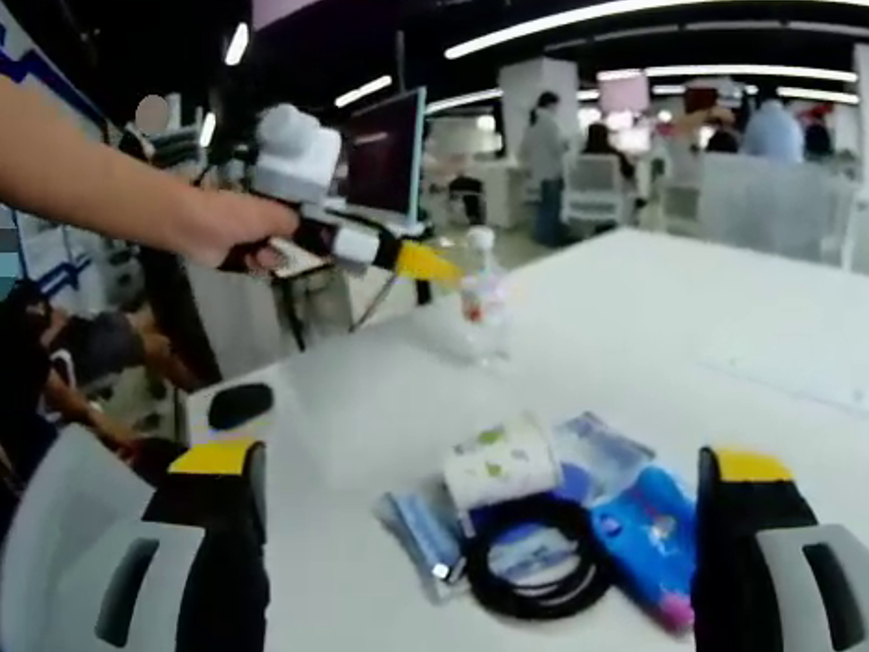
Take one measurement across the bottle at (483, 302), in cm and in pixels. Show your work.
Physical size ≈ 18.2 cm
Endpoints: (480, 227), (486, 364)
Apparent size = √((486 − 480)² + (364 − 227)²) = 137 px
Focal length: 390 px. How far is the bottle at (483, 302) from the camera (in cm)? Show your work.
Distance = focal length × physical size / apparent size = 390 × 18.2 / 137 = 51.8 cm
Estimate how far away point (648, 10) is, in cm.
380.8
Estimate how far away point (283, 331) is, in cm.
174.3
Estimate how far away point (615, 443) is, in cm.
32.2
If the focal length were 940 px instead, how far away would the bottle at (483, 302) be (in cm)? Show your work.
Distance = focal length × physical size / apparent size = 940 × 18.2 / 137 = 124.9 cm
